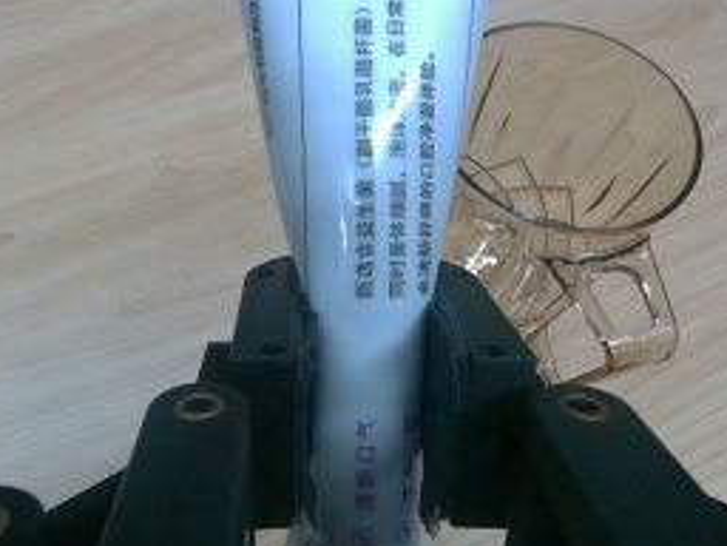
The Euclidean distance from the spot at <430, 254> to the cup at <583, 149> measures 17 centimeters.
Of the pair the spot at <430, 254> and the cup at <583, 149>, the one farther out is the cup at <583, 149>.
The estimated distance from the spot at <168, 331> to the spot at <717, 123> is 29 centimeters.
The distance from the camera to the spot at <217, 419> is 7 centimeters.
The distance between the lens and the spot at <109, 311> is 24 centimeters.
